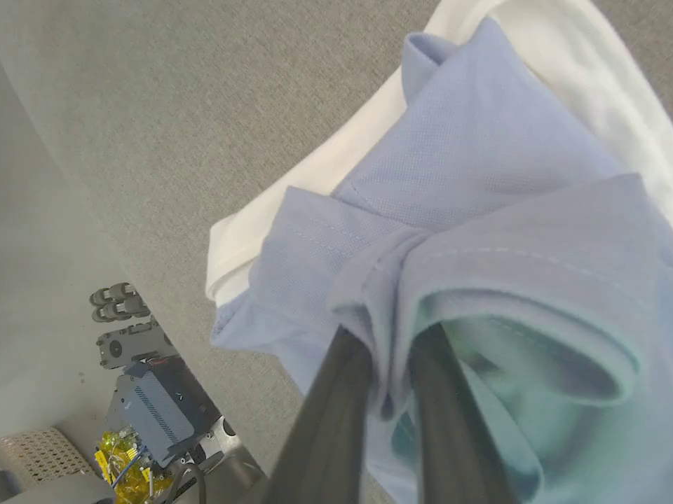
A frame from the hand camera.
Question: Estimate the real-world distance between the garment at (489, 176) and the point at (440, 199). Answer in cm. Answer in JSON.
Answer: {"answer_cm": 2.1}

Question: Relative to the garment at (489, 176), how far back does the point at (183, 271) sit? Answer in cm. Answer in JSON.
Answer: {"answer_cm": 8.6}

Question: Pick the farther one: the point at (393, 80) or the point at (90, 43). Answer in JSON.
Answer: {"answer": "point at (90, 43)"}

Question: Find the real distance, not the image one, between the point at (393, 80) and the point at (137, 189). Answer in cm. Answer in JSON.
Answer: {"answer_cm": 17.2}

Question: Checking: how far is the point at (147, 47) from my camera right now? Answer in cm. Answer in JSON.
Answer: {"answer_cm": 21.8}

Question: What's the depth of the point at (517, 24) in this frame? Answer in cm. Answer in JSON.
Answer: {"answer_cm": 11.4}

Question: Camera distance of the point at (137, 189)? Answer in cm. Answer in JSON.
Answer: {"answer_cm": 23.0}

